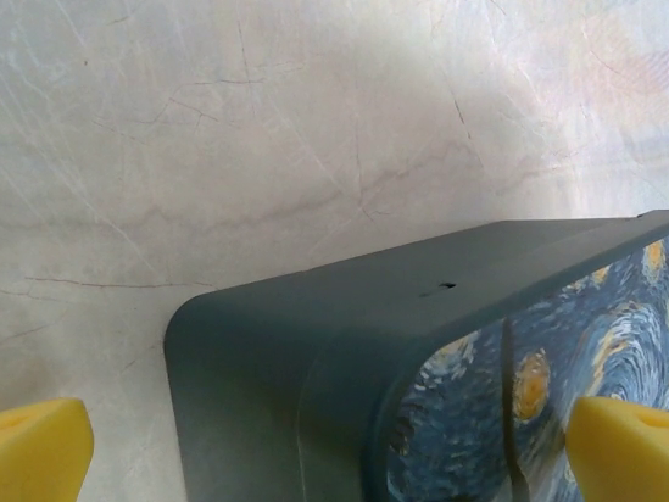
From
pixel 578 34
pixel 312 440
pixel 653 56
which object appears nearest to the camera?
pixel 312 440

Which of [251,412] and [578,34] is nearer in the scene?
[251,412]

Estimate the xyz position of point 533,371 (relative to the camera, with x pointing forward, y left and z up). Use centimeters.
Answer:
(8.6, -3.6, -2.1)

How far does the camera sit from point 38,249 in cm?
10.0

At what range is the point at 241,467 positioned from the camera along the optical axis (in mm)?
92

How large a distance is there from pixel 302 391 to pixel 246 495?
0.114 ft

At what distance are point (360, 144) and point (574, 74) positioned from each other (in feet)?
0.579

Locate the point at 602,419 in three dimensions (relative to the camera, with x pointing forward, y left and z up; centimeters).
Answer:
(8.4, -4.7, -2.9)

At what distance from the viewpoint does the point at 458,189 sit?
19.8 centimetres

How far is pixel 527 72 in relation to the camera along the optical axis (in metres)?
0.232

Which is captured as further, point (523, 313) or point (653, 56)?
point (653, 56)

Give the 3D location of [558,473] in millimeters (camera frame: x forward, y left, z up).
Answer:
(97, -45, -44)

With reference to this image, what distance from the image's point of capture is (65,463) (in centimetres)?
8.4

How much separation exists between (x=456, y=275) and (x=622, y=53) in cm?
29.9

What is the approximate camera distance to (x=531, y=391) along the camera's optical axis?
8.7cm

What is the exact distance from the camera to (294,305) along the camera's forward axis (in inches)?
3.84

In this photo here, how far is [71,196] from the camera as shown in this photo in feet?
0.341

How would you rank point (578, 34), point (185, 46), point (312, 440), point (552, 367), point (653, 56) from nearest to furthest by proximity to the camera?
point (312, 440), point (552, 367), point (185, 46), point (578, 34), point (653, 56)

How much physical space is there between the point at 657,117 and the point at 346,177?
12.81 inches

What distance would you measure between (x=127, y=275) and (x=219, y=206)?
0.030 m

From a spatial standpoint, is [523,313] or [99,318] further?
[99,318]

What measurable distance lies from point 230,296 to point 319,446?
5.5 cm

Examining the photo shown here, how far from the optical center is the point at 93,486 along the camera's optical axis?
109 millimetres
